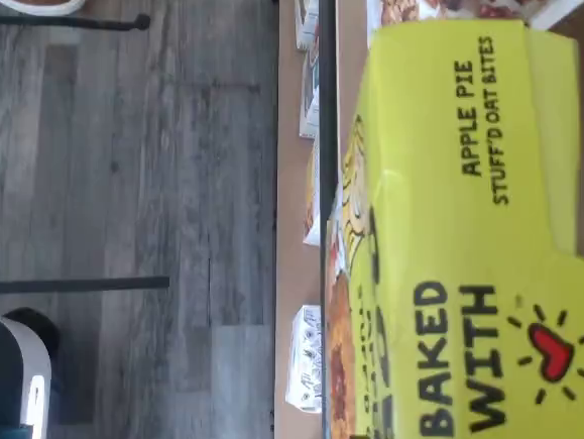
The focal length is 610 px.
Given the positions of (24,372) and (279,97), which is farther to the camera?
(279,97)

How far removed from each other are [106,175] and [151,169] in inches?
2.88

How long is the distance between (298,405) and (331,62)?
0.51 meters

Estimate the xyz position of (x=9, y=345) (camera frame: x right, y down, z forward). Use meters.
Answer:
(-0.288, 0.129, 0.632)

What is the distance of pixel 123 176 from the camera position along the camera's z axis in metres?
1.02

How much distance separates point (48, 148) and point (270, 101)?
0.38 meters

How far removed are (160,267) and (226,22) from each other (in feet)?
1.51

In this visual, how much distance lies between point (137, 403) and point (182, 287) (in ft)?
0.61

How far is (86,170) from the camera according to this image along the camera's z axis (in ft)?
3.35

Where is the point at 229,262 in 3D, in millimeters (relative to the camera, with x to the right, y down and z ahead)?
(-103, 71, 999)

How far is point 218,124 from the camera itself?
3.477 feet

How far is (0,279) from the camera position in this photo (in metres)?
0.96

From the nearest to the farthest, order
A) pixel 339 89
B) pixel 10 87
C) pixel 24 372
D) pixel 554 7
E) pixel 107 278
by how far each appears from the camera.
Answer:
pixel 554 7
pixel 339 89
pixel 24 372
pixel 107 278
pixel 10 87

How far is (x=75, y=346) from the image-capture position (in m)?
0.95

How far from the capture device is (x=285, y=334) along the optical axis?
0.91 m

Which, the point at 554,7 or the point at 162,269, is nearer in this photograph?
the point at 554,7

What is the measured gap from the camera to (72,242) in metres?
0.99

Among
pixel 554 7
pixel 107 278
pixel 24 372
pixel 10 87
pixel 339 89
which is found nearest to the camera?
pixel 554 7

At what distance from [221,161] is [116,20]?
31.9 centimetres

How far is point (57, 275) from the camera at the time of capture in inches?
38.32

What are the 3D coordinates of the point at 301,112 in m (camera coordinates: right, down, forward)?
(0.015, -0.173, 0.987)

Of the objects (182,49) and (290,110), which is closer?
(290,110)

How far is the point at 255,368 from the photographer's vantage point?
960 millimetres
